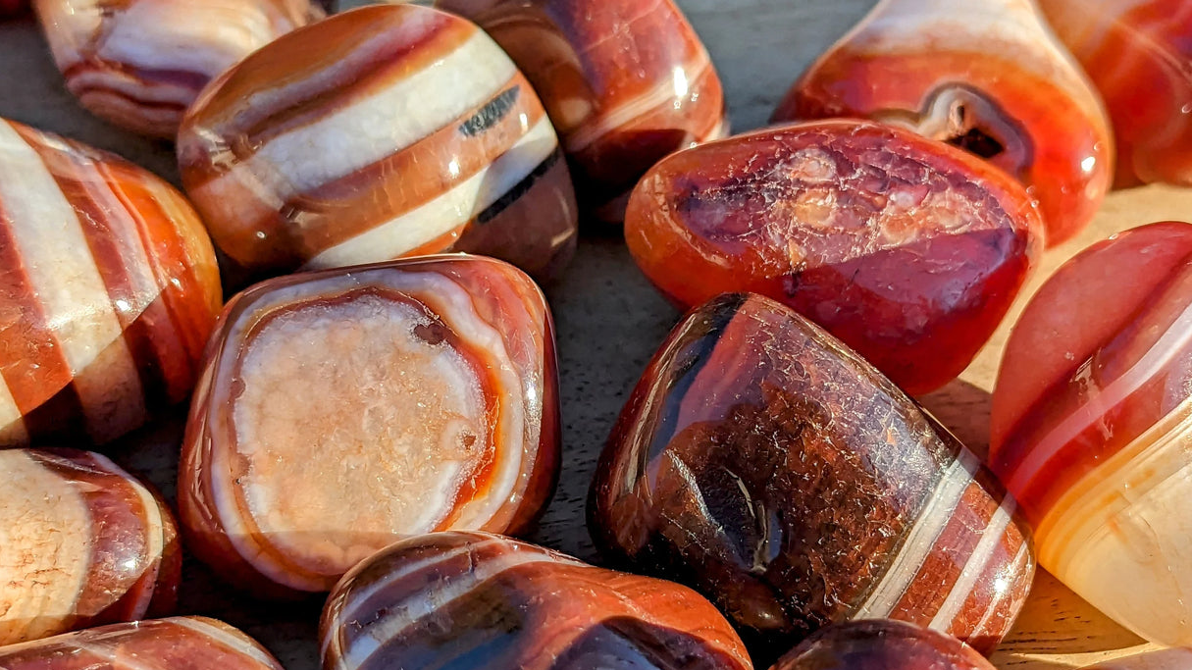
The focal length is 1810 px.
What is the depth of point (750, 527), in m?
0.111
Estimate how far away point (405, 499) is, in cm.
11.5
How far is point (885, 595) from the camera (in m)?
0.111
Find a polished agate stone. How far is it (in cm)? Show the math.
Location: (803, 487)
Opposite edges: (629, 406), (1024, 593)
Size in pixels = √((1024 − 629)² + (593 − 406)²) = 437 px
Physical size ≈ 2.7 cm
Distance = focal length × physical size / size in pixels = 1810 × 2.7 / 437 = 11.2 cm
